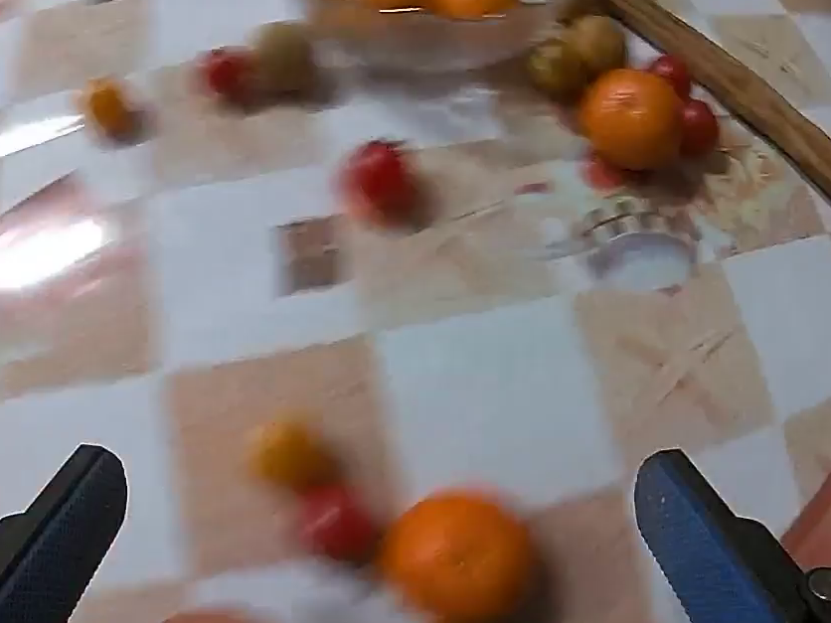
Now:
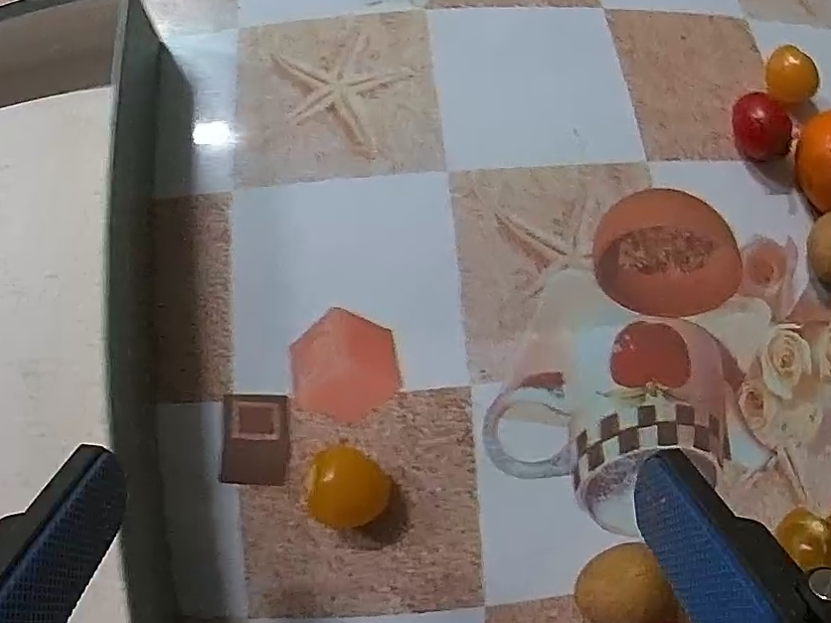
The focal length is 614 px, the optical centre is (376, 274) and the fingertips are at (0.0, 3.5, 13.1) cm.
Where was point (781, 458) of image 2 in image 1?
out of view
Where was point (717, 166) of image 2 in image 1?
[284, 572]
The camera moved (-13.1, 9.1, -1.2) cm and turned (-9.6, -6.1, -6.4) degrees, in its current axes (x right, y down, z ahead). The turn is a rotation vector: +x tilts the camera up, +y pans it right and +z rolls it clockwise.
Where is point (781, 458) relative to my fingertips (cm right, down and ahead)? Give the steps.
Match in image 1: out of view, so can't triangulate
Depth by eye: about 15.6 cm
Right of the camera: about 12.7 cm
Down from the camera: about 5.8 cm
Offset = (right, down, depth) - fingertips = (12.7, 5.8, 15.6) - (0.0, 3.5, 13.1) = (12.7, 2.3, 2.5) cm
Between the fingers? no
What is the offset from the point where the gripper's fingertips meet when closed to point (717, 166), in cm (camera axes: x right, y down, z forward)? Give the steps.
Match in image 1: (284, 572)
Lens distortion: too large to triangulate
Depth by eye: about 18.1 cm
Right of the camera: about 11.4 cm
Down from the camera: about -3.6 cm
Offset = (right, down, depth) - fingertips = (11.4, -3.6, 18.1) - (0.0, 3.5, 13.1) = (11.4, -7.1, 5.0) cm
Between the fingers? no
